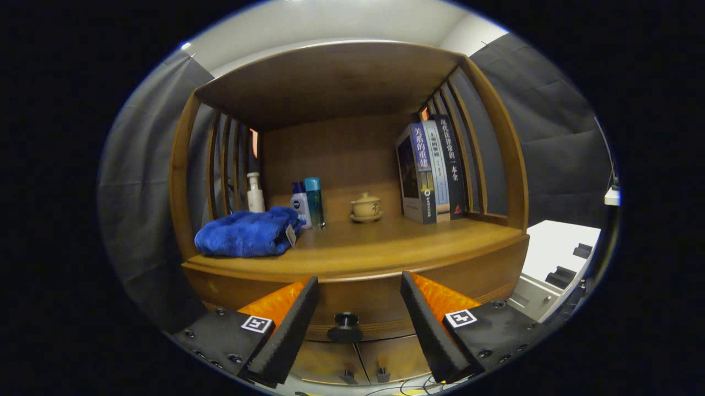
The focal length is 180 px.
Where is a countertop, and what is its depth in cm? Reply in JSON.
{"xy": [380, 242], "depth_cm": 27.8}
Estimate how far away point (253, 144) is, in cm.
48.5
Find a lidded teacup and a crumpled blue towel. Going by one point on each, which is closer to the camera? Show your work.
Lidded teacup: at (366, 207), depth ≈ 46.2 cm
Crumpled blue towel: at (245, 234), depth ≈ 22.9 cm
Comparison: 22.9 < 46.2
Closer to the camera: crumpled blue towel
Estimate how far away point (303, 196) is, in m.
0.46
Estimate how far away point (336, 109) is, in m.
0.46
